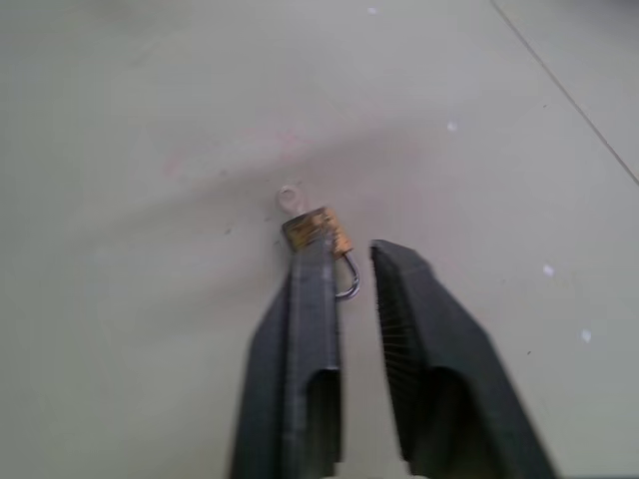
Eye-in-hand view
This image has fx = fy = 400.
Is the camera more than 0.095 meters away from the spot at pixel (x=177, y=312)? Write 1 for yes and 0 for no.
1
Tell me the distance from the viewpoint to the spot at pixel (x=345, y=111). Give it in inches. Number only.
8.2
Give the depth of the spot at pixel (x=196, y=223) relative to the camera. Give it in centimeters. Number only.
16.8
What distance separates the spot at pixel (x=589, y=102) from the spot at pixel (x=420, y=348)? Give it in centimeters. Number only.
27.3
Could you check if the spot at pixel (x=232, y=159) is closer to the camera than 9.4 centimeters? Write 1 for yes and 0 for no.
0
